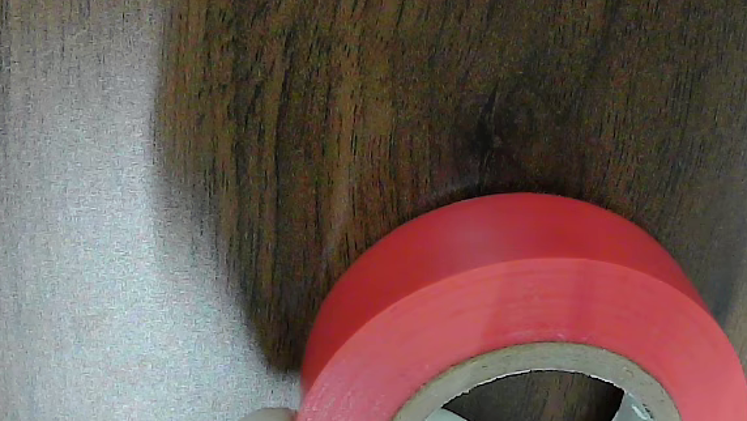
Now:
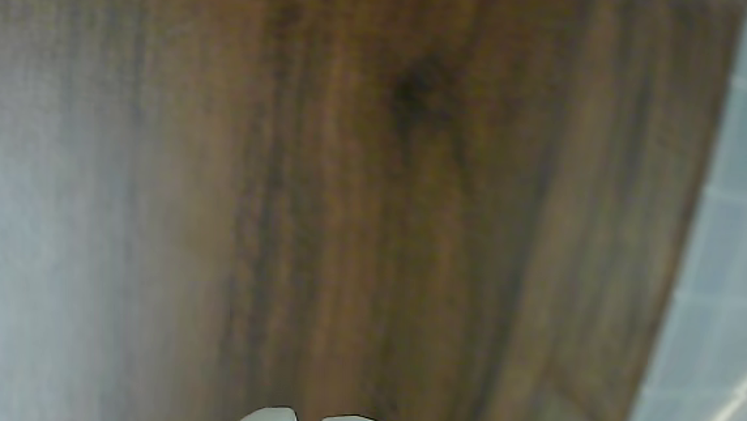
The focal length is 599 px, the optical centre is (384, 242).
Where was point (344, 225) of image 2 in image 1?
hidden
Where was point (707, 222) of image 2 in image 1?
out of view
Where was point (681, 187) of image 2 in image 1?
out of view
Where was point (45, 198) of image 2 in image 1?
out of view
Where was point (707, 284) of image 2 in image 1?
out of view
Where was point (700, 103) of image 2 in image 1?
out of view
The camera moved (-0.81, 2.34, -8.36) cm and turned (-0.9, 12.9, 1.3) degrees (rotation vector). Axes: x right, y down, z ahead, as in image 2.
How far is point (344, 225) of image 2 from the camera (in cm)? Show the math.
In image 1: hidden, so can't triangulate
Estimated depth ≈ 17.9 cm
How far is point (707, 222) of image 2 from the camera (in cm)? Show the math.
In image 1: out of view, so can't triangulate
Estimated depth ≈ 22.3 cm
